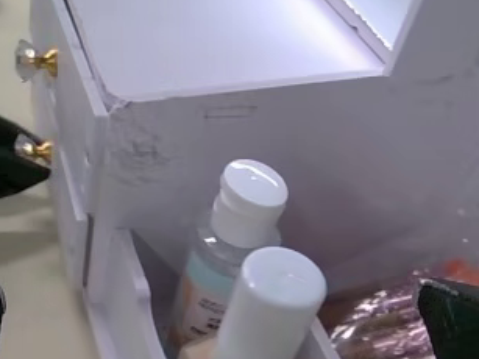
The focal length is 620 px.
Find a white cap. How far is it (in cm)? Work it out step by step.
Location: (280, 289)
Endpoints: (226, 308), (303, 340)
Size in pixels = √((303 - 226)² + (340 - 308)²) = 83 px
Real size ≈ 2.3 cm
Depth = focal length × real size / size in pixels = 620 × 2.3 / 83 = 17.2 cm
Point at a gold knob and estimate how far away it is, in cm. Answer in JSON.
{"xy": [30, 60], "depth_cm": 28.0}
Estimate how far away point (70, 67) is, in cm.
24.4
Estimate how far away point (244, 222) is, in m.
0.201
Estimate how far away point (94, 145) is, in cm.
22.2
